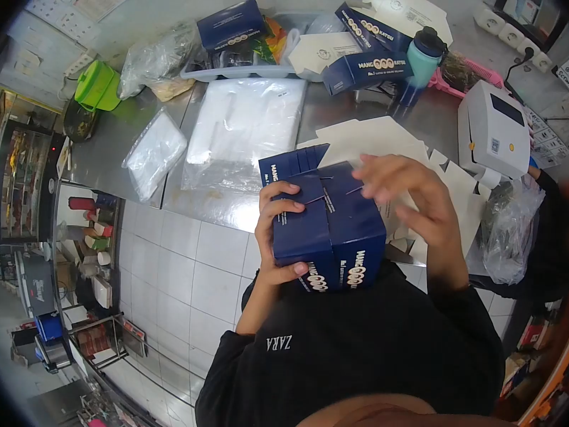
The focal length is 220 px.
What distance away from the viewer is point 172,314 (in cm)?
159.8

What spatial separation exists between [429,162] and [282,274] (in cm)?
48.7

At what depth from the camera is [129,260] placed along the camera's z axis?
5.681 feet

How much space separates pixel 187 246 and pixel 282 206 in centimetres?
158.0

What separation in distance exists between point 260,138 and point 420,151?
41.6 centimetres

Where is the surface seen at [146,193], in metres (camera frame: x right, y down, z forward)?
(-0.473, -0.067, 0.638)

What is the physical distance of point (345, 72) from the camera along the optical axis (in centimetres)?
32.7

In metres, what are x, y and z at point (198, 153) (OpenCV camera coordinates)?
(-0.260, -0.179, 0.602)

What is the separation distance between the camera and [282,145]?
1.782 ft

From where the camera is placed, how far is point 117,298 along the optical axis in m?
1.689

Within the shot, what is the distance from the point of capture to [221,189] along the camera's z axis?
0.590 m

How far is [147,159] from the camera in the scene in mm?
634

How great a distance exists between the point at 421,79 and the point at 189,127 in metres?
0.803

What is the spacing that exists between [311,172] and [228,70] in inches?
21.38

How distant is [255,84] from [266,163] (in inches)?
12.31

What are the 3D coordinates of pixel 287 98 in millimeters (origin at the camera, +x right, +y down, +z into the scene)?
(7, -313, 540)

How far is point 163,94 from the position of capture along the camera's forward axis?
2.046 feet

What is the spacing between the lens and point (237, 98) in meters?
0.579
